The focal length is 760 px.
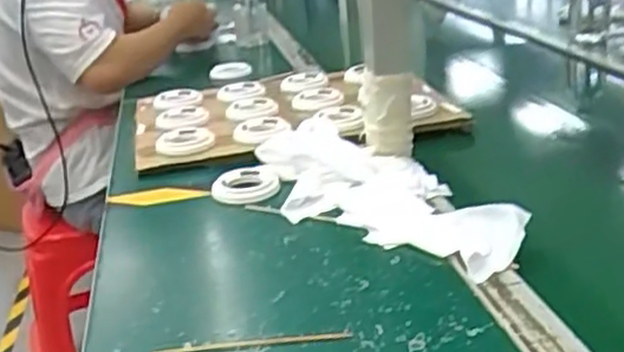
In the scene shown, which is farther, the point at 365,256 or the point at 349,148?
the point at 349,148

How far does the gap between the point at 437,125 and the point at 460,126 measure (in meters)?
0.050

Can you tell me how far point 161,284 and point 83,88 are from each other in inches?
35.30

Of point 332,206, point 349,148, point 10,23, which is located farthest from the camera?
point 10,23

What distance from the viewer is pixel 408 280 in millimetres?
629

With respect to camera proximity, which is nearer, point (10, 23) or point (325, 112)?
point (325, 112)

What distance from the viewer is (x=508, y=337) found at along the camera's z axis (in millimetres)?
545

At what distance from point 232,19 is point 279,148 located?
3.149ft

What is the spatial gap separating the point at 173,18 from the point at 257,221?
90.4 centimetres

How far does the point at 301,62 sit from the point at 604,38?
23.26 inches

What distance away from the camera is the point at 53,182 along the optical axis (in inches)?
62.05

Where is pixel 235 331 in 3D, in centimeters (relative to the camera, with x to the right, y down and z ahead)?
(-5.8, 11.9, 57.3)

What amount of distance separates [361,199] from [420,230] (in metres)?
0.110

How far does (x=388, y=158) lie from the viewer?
865 millimetres

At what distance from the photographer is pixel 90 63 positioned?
1.352 m

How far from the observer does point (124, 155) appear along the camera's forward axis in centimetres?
98.2

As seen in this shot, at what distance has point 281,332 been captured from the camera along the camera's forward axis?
22.43 inches

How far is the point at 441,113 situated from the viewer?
1033mm

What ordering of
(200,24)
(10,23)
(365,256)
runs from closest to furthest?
(365,256) < (10,23) < (200,24)

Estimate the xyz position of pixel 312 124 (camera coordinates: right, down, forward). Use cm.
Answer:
(0.1, -6.7, 99.0)

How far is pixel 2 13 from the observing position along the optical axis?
4.510 ft

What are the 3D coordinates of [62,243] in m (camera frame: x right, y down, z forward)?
(-0.537, 0.146, 1.608)

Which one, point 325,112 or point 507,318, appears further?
point 325,112
